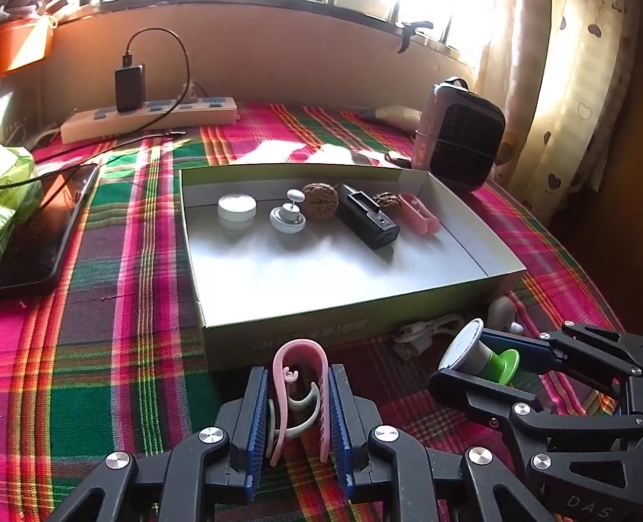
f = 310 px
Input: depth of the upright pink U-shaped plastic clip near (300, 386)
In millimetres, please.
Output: About 121 mm
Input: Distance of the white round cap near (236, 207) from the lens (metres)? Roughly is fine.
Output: About 0.21 m
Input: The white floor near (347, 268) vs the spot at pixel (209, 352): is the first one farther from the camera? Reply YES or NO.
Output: YES
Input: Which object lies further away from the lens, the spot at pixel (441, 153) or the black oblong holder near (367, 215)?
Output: The spot at pixel (441, 153)
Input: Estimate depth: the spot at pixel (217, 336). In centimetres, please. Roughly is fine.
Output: About 12 cm
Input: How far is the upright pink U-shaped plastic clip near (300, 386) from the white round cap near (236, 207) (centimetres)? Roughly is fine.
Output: About 13 cm
